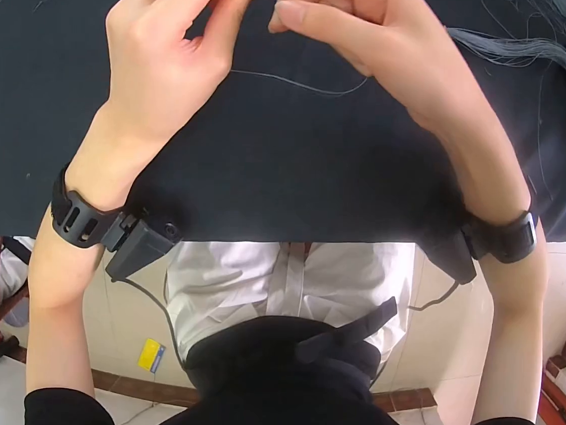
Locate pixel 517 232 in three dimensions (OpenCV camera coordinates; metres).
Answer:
(0.161, 0.010, 0.166)

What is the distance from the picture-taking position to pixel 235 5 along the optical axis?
0.123 metres

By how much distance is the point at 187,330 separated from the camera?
16.10 inches

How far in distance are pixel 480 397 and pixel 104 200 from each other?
1.089 feet

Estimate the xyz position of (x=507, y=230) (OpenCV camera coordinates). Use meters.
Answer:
(0.155, 0.009, 0.171)

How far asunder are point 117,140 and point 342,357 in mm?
368

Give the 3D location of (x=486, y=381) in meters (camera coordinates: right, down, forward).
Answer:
(0.187, 0.141, 0.200)

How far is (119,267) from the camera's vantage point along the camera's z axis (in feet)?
0.676

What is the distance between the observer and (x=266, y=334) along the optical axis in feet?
1.260

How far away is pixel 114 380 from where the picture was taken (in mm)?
1041

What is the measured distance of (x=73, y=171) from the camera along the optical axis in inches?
6.47

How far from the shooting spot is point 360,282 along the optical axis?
423 millimetres

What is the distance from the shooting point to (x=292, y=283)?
1.416 feet

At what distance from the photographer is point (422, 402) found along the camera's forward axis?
0.895m
